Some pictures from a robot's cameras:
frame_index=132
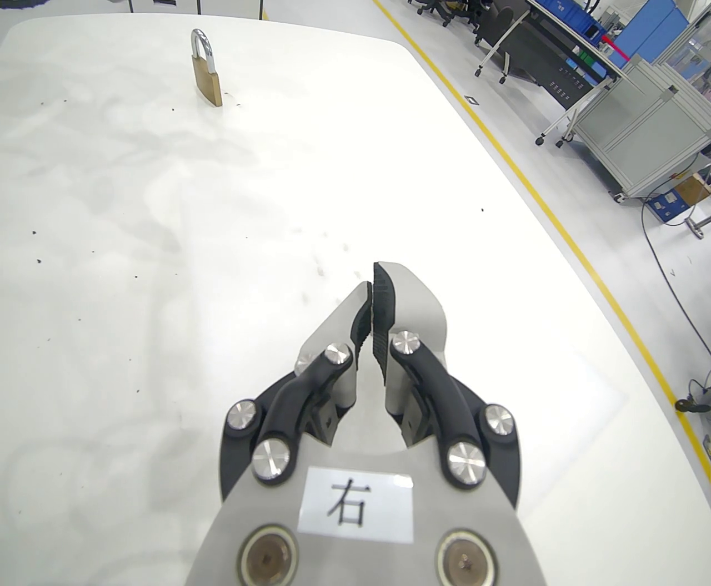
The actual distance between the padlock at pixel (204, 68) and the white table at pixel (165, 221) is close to 18.0 cm.
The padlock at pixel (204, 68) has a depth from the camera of 26.2 cm.
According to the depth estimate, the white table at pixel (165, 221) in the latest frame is 21.1 cm from the camera.
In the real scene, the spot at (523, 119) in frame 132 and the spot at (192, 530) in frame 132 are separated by 330.8 cm, point to point.
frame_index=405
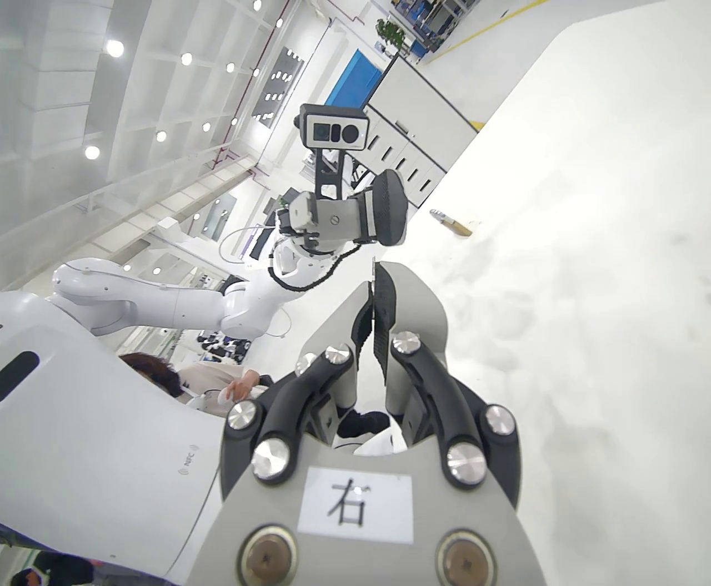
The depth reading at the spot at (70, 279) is 44.1 cm.
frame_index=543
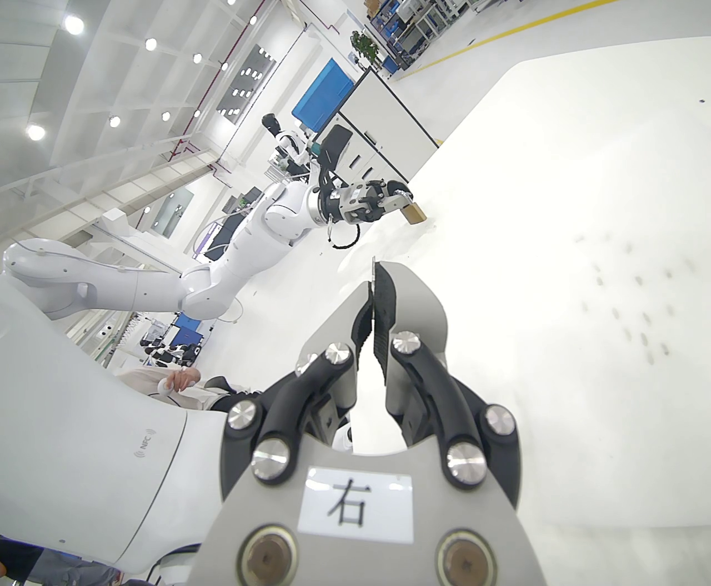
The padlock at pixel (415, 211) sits 48.0 cm from the camera.
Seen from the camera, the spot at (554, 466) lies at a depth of 16.4 cm.
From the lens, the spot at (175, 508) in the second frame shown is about 30.8 cm away.
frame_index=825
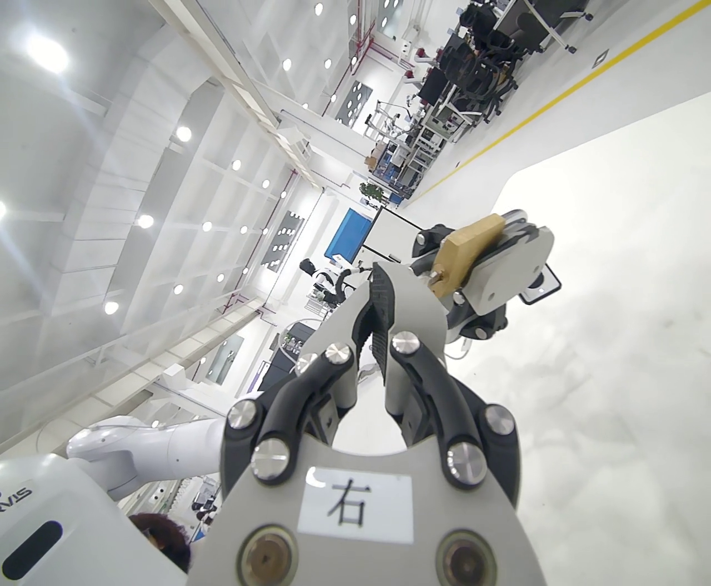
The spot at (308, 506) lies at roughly 5.9 cm from the camera.
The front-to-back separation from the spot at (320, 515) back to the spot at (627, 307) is 18.6 cm.
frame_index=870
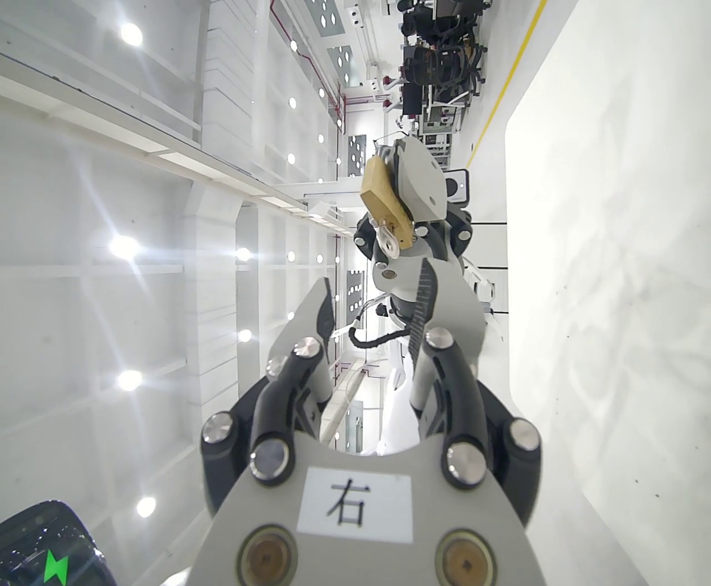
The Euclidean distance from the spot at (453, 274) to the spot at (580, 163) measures 33.4 cm.
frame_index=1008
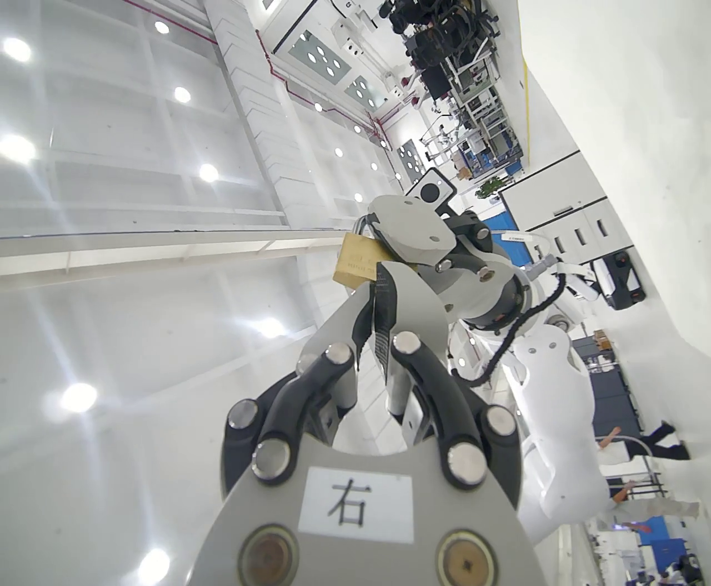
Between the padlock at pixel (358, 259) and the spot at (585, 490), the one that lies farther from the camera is the spot at (585, 490).
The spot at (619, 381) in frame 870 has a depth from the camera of 25.3 cm.
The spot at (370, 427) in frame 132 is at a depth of 17.9 cm.
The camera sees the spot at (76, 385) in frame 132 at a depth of 14.7 cm.
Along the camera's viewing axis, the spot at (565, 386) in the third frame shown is 18.6 cm out.
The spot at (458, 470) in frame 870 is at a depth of 6.7 cm.
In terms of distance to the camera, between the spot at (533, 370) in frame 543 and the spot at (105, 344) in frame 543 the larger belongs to the spot at (105, 344) in frame 543.
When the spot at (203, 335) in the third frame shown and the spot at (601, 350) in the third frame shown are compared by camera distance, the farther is the spot at (203, 335) in the third frame shown.
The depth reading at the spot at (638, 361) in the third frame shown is 15.8 cm.
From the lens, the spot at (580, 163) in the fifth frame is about 31.8 cm away.
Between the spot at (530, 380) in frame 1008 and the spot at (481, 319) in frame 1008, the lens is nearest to the spot at (481, 319) in frame 1008.
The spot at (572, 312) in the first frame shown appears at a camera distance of 29.1 cm.
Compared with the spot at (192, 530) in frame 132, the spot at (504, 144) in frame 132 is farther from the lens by 195.0 cm.
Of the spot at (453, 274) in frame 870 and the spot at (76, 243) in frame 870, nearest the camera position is the spot at (453, 274) in frame 870.
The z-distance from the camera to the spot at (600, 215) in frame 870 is 28.5 cm.
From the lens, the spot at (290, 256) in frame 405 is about 45.1 cm away.
